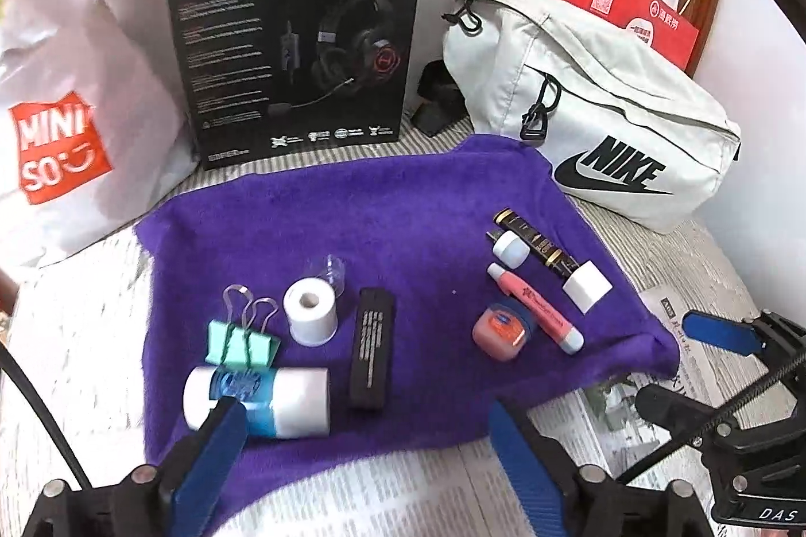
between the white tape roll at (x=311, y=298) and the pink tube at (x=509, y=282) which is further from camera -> pink tube
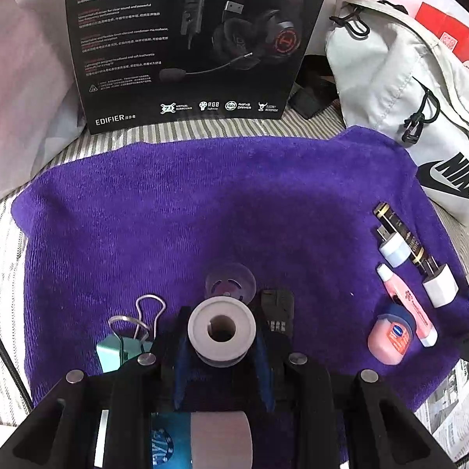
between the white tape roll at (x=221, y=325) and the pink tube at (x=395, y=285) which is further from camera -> pink tube
